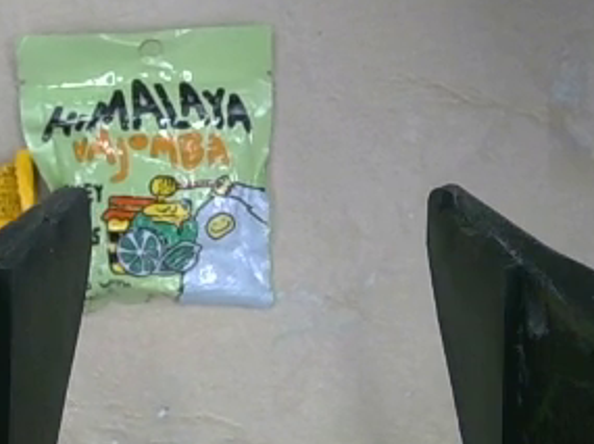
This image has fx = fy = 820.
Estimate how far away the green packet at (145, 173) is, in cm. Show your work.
Physical size ≈ 9.3 cm
Opposite edges: (145, 32), (145, 297)
Size in pixels = 297 - 32 = 265 px
Depth = focal length · physical size / size in pixels = 820 · 9.3 / 265 = 28.8 cm
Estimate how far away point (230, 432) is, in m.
0.30
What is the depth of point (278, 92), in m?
0.30
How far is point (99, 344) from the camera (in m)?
0.29
